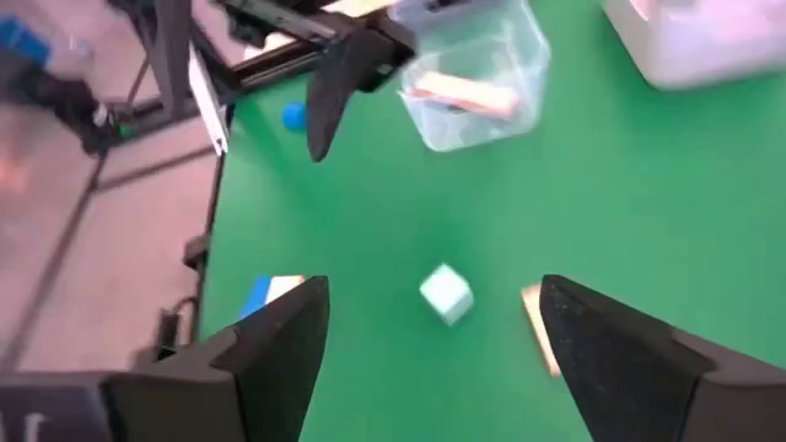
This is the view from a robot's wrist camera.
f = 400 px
Q1. Compared to 2 cm, is the white block at (446, 292) wider? (Y/N)
A1. Y.

Q2. Camera distance of the white block at (446, 292) (centimeters)?
A2. 30.4 cm.

